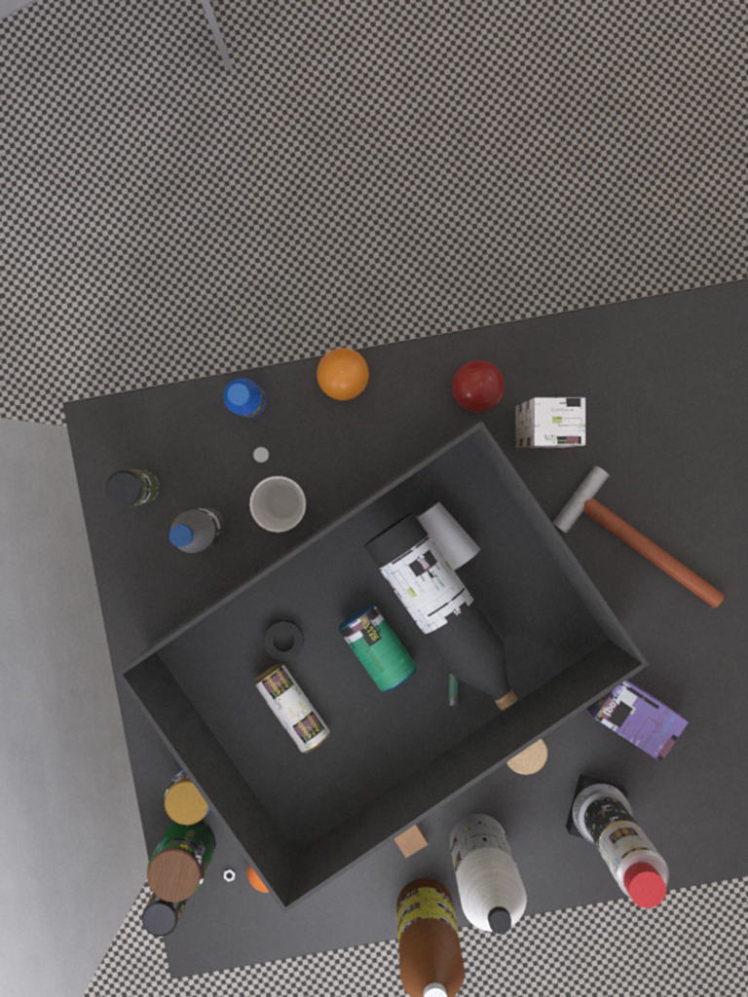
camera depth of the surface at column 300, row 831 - 1.75 m
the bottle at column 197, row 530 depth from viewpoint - 1.56 m
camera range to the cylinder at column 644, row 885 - 1.40 m
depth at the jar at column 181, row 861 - 1.61 m
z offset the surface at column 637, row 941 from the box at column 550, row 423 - 0.93 m
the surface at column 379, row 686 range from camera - 1.70 m
